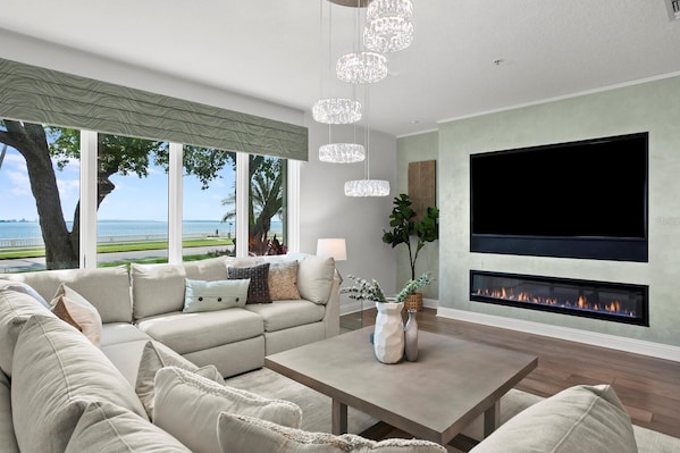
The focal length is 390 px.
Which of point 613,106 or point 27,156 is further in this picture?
point 613,106

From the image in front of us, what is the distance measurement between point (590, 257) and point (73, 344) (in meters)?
4.45

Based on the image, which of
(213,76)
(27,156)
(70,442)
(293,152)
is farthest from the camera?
(293,152)

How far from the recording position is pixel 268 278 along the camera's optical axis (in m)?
3.69

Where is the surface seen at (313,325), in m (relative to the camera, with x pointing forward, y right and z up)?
(3.65, -0.25, -0.93)

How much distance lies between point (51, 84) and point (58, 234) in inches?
46.7

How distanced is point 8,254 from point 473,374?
345 centimetres

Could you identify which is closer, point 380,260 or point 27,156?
point 27,156

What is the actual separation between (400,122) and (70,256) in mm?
4010

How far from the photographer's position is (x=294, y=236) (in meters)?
4.76

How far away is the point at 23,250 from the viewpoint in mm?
3040

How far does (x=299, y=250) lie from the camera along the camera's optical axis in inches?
187

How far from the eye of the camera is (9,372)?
1.23 m

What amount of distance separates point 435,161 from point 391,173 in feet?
2.34

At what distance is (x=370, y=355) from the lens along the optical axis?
231cm

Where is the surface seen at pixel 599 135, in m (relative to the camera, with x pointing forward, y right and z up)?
(3.95, 2.64, 0.92)

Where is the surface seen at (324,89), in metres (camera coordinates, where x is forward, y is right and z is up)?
(3.89, -0.16, 1.39)

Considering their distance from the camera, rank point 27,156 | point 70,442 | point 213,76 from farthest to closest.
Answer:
point 213,76, point 27,156, point 70,442

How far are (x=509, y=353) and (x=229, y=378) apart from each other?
80.8 inches

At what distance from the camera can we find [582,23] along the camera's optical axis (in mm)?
2595

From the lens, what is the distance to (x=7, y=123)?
2.95 metres

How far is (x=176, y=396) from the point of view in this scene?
2.99 ft

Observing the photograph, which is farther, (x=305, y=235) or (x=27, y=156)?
(x=305, y=235)
